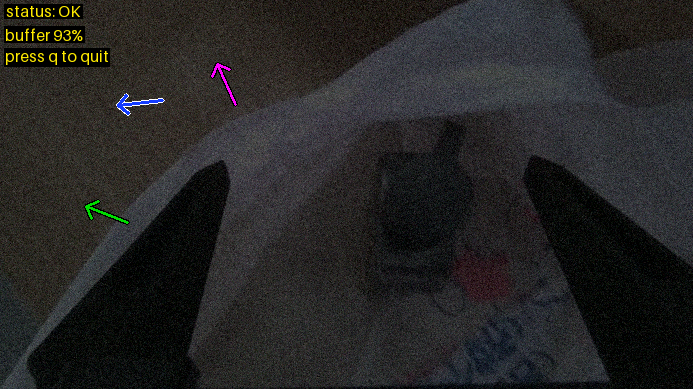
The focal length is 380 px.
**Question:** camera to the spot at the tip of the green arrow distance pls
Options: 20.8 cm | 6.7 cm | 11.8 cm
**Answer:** 20.8 cm

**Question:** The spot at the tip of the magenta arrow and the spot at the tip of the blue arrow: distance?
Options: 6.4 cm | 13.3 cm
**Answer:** 6.4 cm

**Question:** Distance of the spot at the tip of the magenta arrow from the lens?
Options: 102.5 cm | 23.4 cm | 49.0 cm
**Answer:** 23.4 cm

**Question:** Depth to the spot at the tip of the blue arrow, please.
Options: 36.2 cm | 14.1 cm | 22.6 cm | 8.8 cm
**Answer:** 22.6 cm

